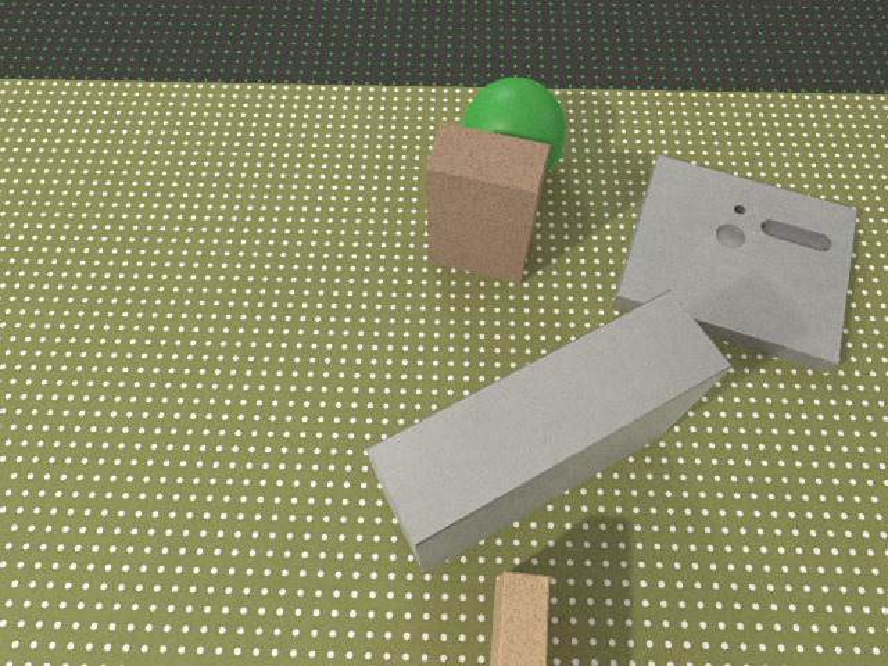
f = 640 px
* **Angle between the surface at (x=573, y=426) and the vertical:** 90°
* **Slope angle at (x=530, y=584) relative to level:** 0°
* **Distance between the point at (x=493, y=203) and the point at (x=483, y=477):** 15 cm
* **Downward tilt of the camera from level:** 64°
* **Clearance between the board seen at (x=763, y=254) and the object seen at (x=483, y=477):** 4 cm
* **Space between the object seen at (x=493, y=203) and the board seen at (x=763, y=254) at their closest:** 6 cm
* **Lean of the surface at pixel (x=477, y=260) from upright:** 0°
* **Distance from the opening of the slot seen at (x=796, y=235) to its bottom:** 1 cm
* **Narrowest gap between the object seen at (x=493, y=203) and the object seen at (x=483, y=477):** 8 cm
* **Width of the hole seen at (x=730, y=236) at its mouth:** 2 cm
